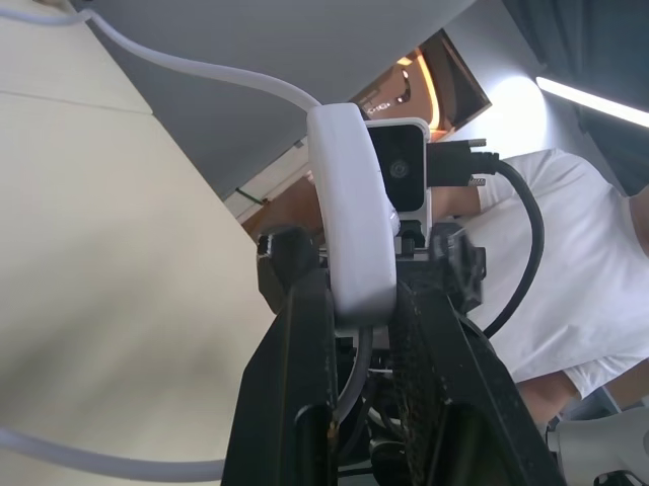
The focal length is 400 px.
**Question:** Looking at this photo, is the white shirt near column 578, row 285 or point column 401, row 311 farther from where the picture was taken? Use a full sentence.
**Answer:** In this photo, of the white shirt near column 578, row 285 and point column 401, row 311, the more distant one is the white shirt near column 578, row 285.

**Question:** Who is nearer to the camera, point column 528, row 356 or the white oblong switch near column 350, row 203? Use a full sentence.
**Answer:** Looking at point column 528, row 356 and the white oblong switch near column 350, row 203, the camera sits closer to the white oblong switch near column 350, row 203.

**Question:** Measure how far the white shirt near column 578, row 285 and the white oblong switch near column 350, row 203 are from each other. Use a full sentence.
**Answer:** Measured in 3D, the distance from the white shirt near column 578, row 285 to the white oblong switch near column 350, row 203 is 83.3 centimetres.

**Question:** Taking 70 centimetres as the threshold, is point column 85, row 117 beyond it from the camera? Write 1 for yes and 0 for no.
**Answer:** 0

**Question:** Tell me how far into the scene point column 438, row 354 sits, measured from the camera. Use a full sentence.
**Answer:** Relative to the camera, point column 438, row 354 sits at a depth of 6.5 centimetres.

